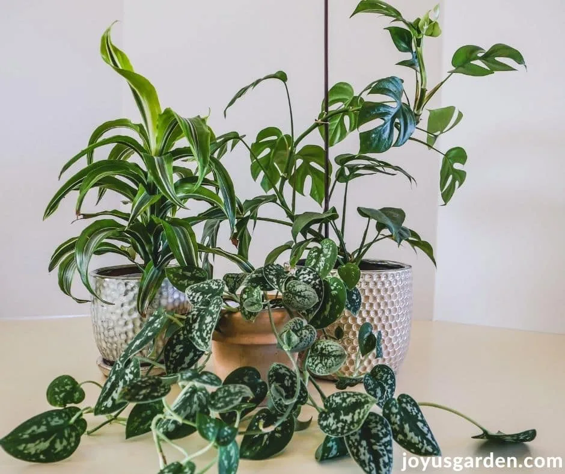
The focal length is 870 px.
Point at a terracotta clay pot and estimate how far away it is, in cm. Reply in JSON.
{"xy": [247, 343], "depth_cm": 118.1}
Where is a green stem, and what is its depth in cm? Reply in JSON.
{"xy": [453, 412], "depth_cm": 112.9}
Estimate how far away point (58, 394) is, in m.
1.068
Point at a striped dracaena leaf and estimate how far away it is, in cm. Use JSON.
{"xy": [135, 85], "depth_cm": 117.0}
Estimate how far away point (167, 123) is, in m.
1.215
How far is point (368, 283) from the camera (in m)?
1.286
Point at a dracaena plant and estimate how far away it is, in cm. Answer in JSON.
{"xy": [147, 192], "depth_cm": 122.2}
